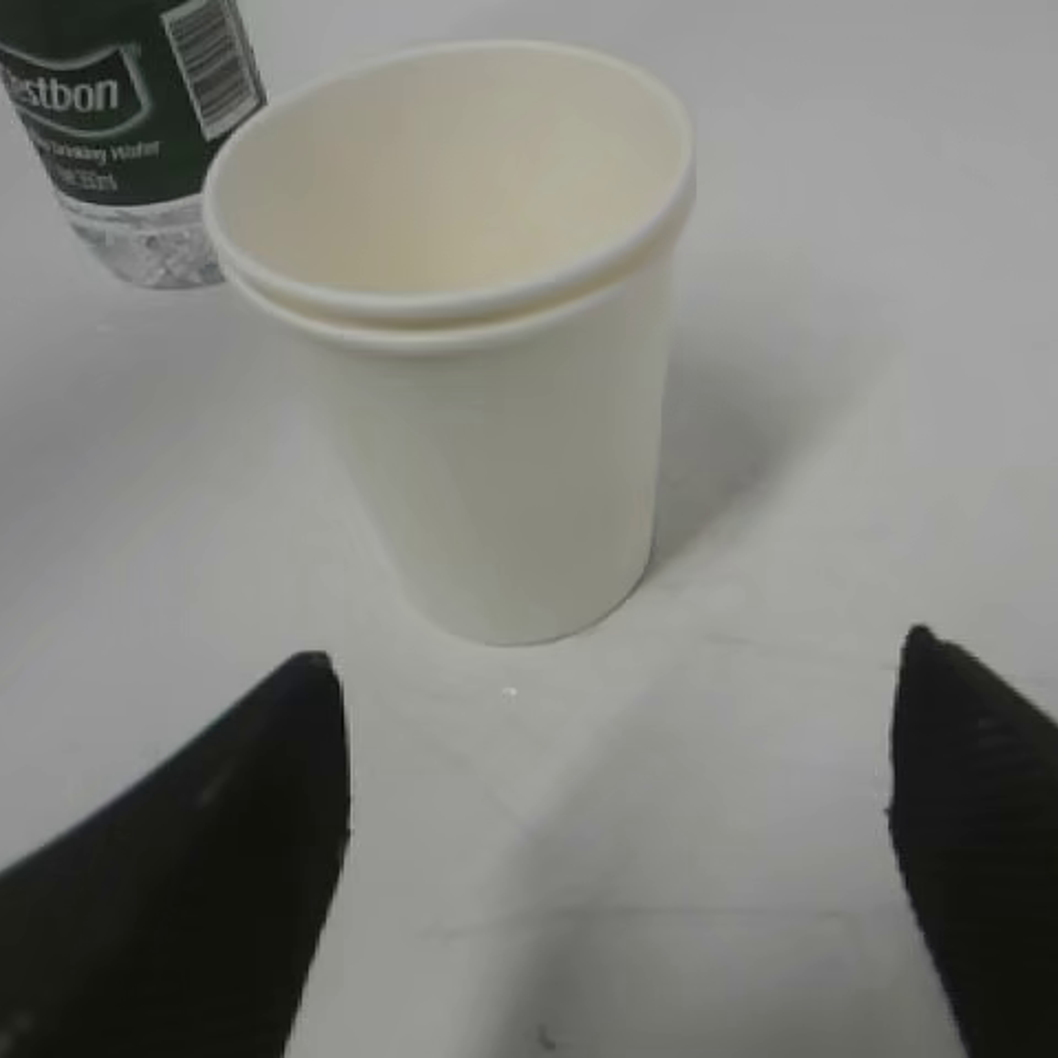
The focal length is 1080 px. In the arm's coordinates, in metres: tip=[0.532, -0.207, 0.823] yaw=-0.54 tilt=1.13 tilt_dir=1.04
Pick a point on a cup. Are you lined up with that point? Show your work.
Cup: pixel (472, 364)
Going straight down, the gripper lands at: (620, 916)
Gap right in the image ≈ -0.020 m
Gap up in the image ≈ 0.050 m
Image right, in the arm's axes = (cos(yaw), sin(yaw)) = (cos(-0.54), sin(-0.54)) = (0.858, -0.514)
Image up, in the arm's axes = (-sin(yaw), cos(yaw)) = (0.514, 0.858)
Move = gap right × image right + gap up × image up = -0.020 × (0.858, -0.514) + 0.050 × (0.514, 0.858) = (0.009, 0.053) m
New position = tip + move = (0.532, -0.207) + (0.009, 0.053) = (0.541, -0.154) m
Length of the move = √(0.009² + 0.053²) = 0.054 m
Lined up (within 0.02 m)? 0.054 ≥ 0.02, so no
